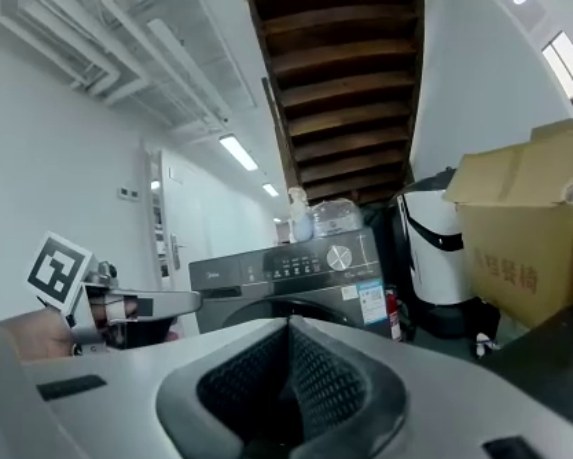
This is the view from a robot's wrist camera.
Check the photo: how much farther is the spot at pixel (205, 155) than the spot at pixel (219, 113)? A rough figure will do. 3 feet
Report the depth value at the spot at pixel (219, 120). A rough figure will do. 7 feet
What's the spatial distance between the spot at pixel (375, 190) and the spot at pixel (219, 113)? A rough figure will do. 7 feet
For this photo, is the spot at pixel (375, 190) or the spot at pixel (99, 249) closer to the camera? The spot at pixel (99, 249)
